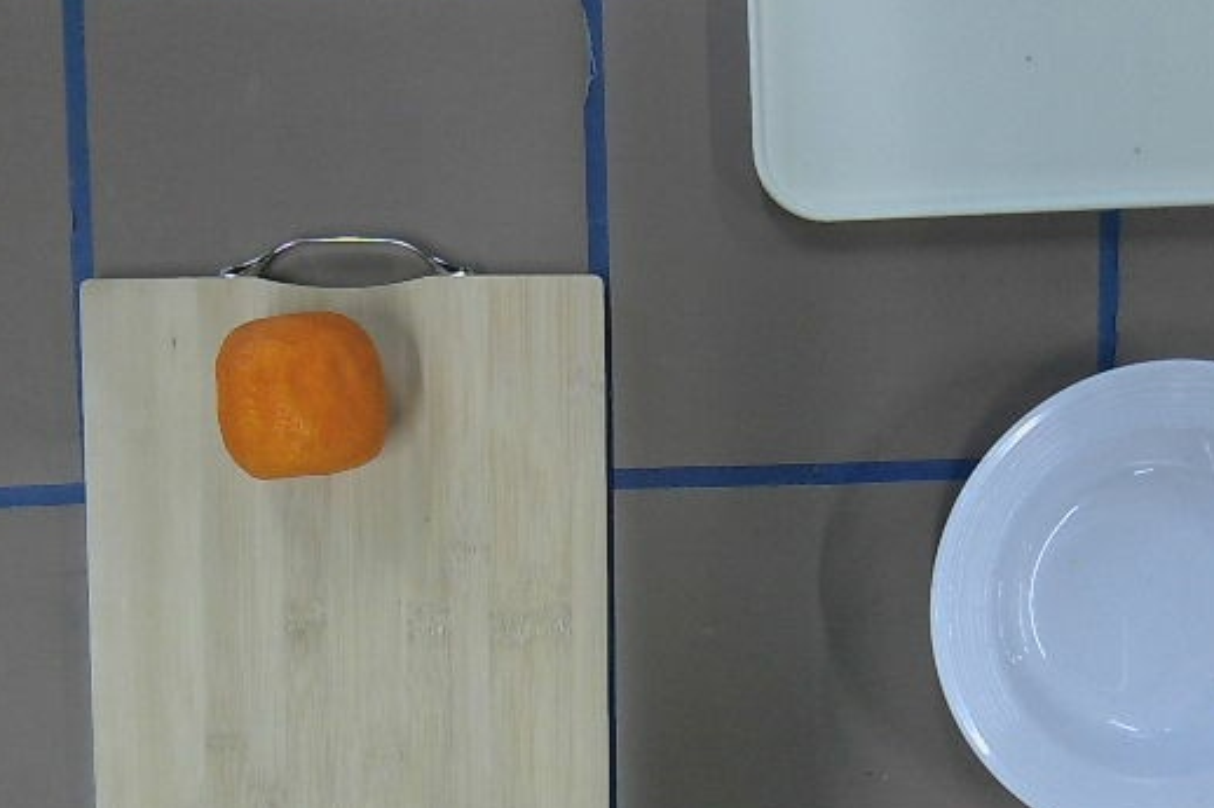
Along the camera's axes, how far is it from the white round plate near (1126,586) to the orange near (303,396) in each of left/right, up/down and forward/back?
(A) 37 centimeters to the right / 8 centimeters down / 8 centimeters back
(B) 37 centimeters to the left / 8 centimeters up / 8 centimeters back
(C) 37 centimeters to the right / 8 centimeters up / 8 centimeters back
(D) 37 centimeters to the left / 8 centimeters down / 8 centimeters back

B

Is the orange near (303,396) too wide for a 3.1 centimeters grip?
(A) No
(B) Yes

B

